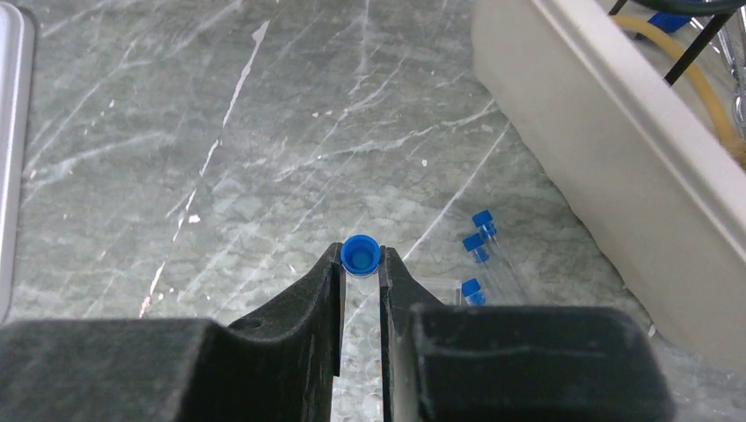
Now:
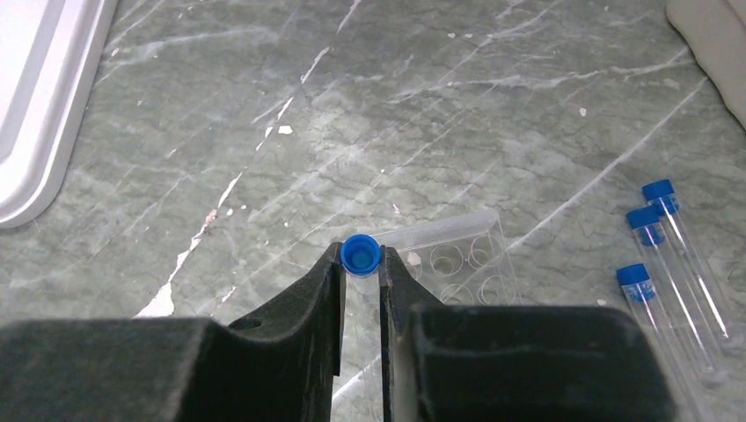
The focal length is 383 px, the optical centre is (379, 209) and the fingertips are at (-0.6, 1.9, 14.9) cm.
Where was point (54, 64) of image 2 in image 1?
out of view
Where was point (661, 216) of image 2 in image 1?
[486, 238]
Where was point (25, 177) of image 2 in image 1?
out of view
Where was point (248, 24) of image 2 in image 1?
[147, 130]
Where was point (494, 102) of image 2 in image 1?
[356, 166]
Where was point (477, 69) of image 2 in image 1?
[339, 140]
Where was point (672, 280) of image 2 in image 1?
[500, 284]
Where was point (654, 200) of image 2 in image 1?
[480, 226]
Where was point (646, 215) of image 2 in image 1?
[476, 239]
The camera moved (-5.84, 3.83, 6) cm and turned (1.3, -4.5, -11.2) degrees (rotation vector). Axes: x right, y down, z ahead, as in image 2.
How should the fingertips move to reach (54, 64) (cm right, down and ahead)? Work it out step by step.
Same point in image 1: out of view, so can't triangulate
Estimated depth ≈ 25.2 cm
Right of the camera ≈ -21.7 cm
Down from the camera ≈ -9.7 cm
Offset = (right, down, depth) − fingertips = (-21.7, -9.7, 25.2) − (-0.6, 1.9, 14.9) = (-21.1, -11.6, 10.3) cm
Between the fingers? no
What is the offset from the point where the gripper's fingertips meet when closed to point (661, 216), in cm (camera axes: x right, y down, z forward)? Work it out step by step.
Same point in image 1: (486, 238)
Lens distortion: small
With the camera's turn undone = (486, 238) rotated by (-1.3, 4.5, 11.2) degrees = (511, 271)
Parallax in x = 511 − 661 = -150 px
Pixels from centre = 511 − 379 = 132 px
Depth = (focal length × move right − pixels from centre × move ahead) ÷ parallax = (383 × (-5.84) − 132 × 6) ÷ (-150) = (-2236.72 − 792) ÷ (-150) = -3028.72 ÷ (-150) = 20.2 cm
Right of the camera ≈ 15.1 cm
Down from the camera ≈ 0.4 cm
Offset = (right, down, depth) − fingertips = (15.1, 0.4, 20.2) − (-0.6, 1.9, 14.9) = (15.7, -1.5, 5.3) cm
Between the fingers? no
